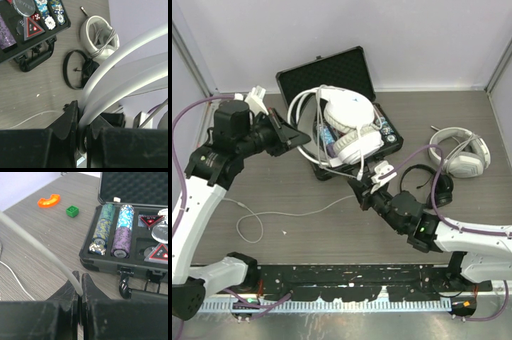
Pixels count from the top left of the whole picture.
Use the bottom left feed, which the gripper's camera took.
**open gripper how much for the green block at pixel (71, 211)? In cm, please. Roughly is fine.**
About 4 centimeters.

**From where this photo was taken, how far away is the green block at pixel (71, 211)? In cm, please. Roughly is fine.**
I'd say 51 centimeters.

